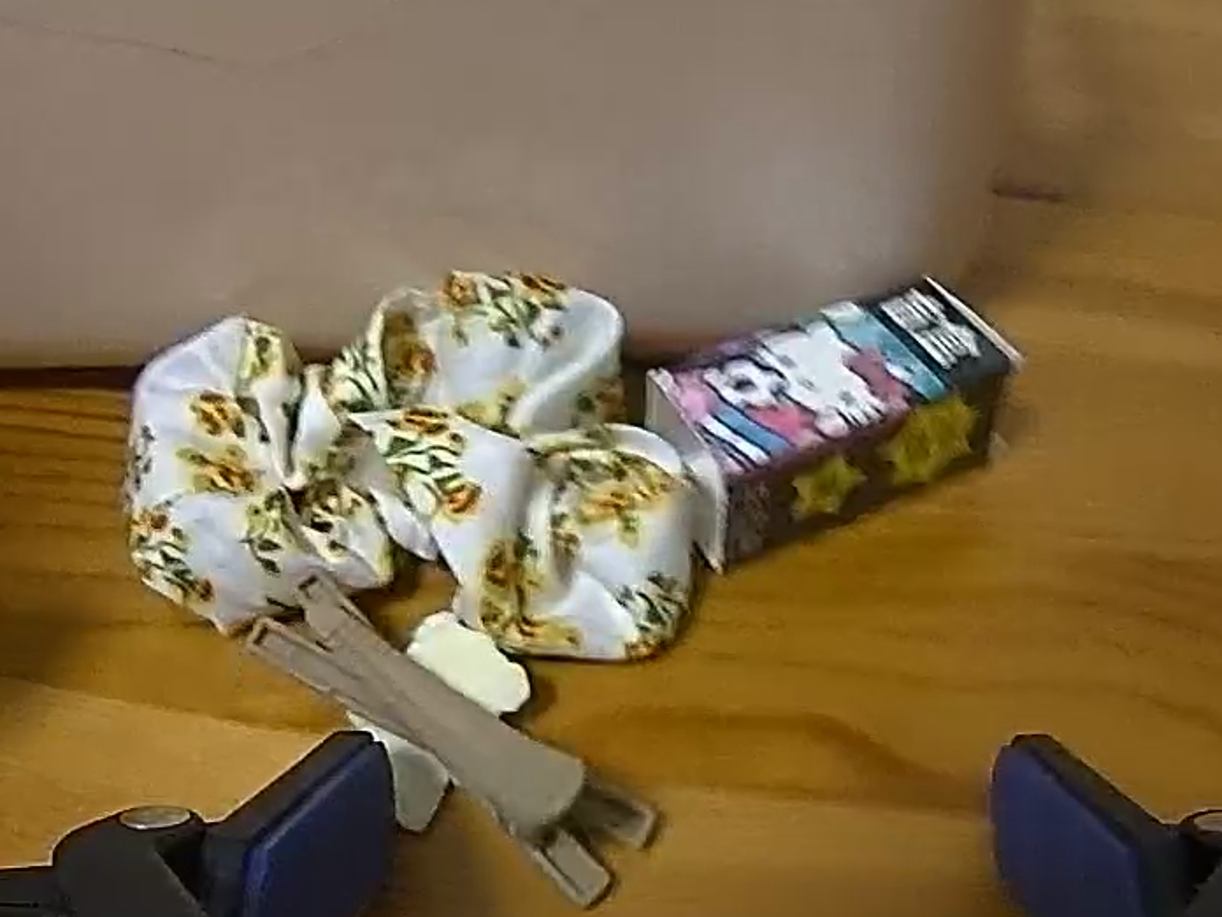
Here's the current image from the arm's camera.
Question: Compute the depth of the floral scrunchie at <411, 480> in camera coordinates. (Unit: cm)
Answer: ~17.4 centimeters

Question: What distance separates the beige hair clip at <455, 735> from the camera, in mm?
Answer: ~160 millimeters

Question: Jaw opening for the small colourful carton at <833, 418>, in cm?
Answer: ~3.0 centimeters

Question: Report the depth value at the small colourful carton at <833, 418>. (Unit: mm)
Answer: ~182 millimeters

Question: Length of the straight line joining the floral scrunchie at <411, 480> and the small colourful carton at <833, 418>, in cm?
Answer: ~5.9 centimeters

